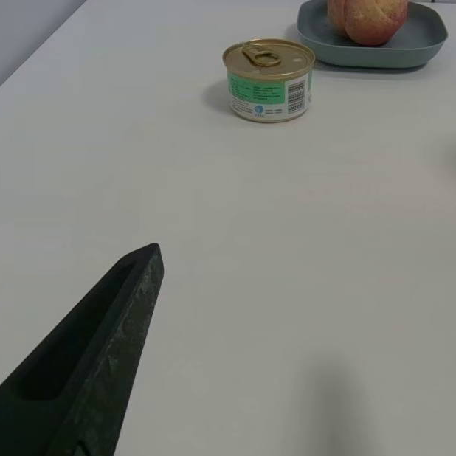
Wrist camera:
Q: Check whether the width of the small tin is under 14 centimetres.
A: yes
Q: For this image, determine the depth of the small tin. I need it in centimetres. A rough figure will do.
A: 32 centimetres
